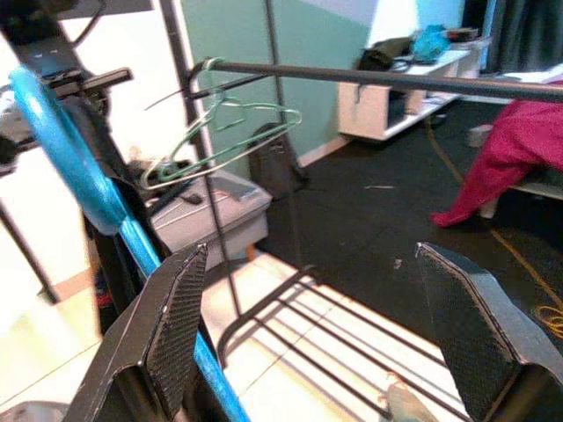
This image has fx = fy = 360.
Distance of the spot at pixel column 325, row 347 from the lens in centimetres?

99.0 centimetres.

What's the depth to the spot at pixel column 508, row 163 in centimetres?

104.1 centimetres.

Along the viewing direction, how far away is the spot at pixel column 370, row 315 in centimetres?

106.2 centimetres.

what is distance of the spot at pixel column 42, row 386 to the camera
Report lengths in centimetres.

103.8 centimetres.

